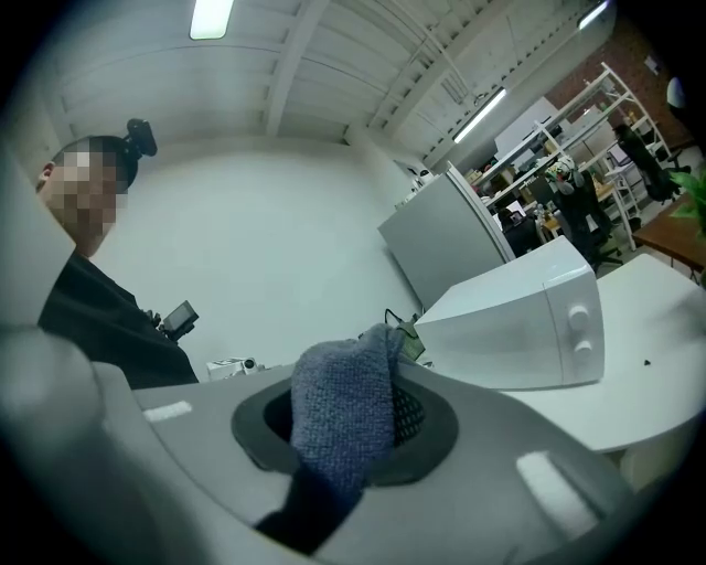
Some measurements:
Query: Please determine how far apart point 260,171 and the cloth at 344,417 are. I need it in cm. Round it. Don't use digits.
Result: one hundred thirty-five centimetres
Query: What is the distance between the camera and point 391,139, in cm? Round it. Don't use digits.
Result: one hundred eighty-two centimetres
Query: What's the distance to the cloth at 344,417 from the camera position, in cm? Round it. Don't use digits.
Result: five centimetres
